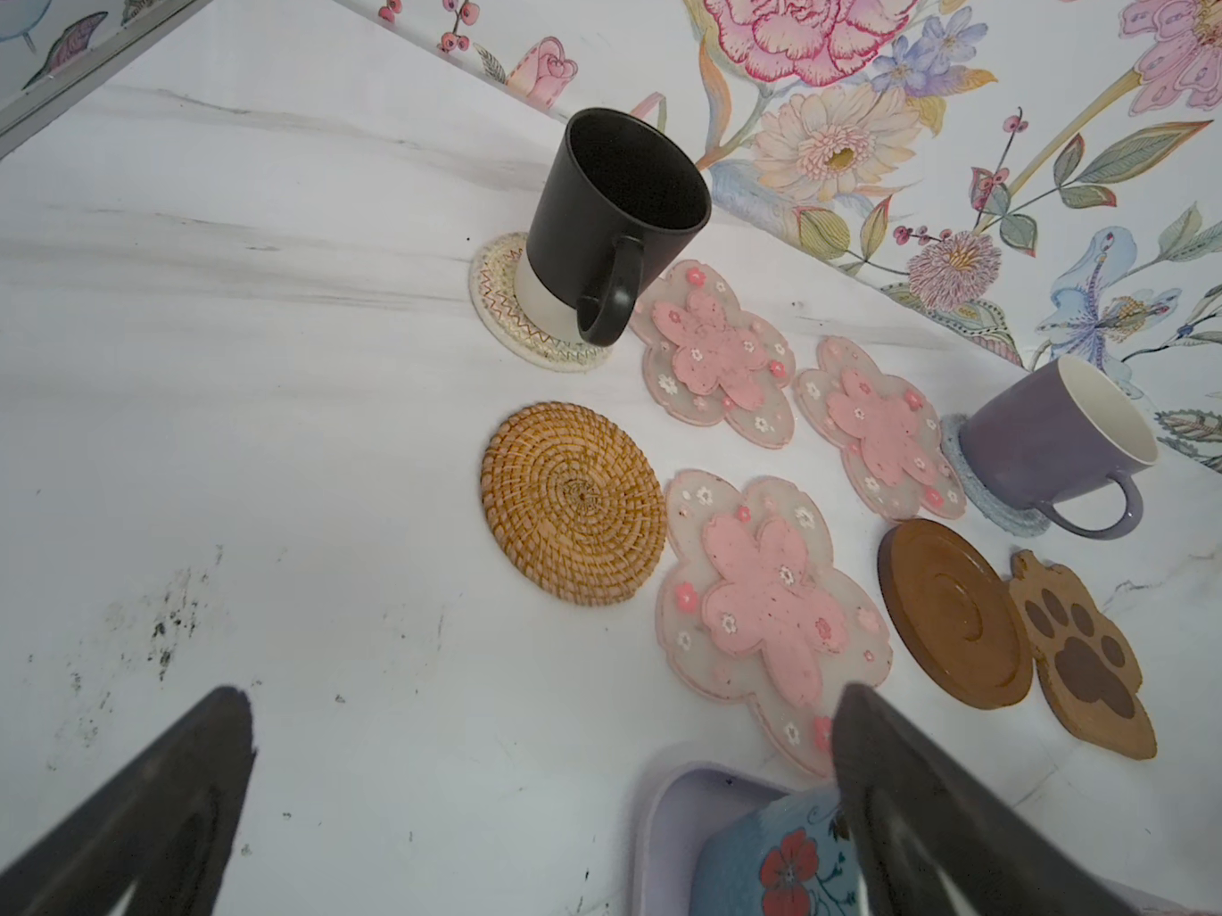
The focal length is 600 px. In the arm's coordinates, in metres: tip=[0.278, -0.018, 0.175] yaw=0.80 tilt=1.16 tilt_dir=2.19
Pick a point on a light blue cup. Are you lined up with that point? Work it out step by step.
Light blue cup: pixel (774, 873)
Where the gripper would land if lowered straight down: (364, 816)
Offset right in the image ≈ 0.121 m
Offset up in the image ≈ -0.017 m
Image right, in the arm's axes = (cos(yaw), sin(yaw)) = (cos(0.80), sin(0.80)) = (0.697, 0.717)
Image up, in the arm's axes = (-sin(yaw), cos(yaw)) = (-0.717, 0.697)
Move = offset right * image right + offset up * image up = 0.121 * (0.697, 0.717) + (-0.017) * (-0.717, 0.697) = (0.097, 0.075) m
Target = tip + move = (0.278, -0.018) + (0.097, 0.075) = (0.375, 0.057) m
Distance to move = sqrt(0.097^2 + 0.075^2) = 0.123 m
Lined up (within 0.02 m)? 0.123 >= 0.02, so no
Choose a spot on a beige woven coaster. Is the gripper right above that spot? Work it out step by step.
Beige woven coaster: pixel (572, 498)
Where the gripper would land if lowered straight down: (364, 816)
Offset right in the image ≈ 0.085 m
Offset up in the image ≈ 0.132 m
Image right, in the arm's axes = (cos(yaw), sin(yaw)) = (cos(0.80), sin(0.80)) = (0.697, 0.717)
Image up, in the arm's axes = (-sin(yaw), cos(yaw)) = (-0.717, 0.697)
Move = offset right * image right + offset up * image up = 0.085 * (0.697, 0.717) + 0.132 * (-0.717, 0.697) = (-0.035, 0.153) m
Target = tip + move = (0.278, -0.018) + (-0.035, 0.153) = (0.243, 0.135) m
Distance to move = sqrt((-0.035)^2 + 0.153^2) = 0.157 m
Lined up (within 0.02 m)? 0.157 >= 0.02, so no
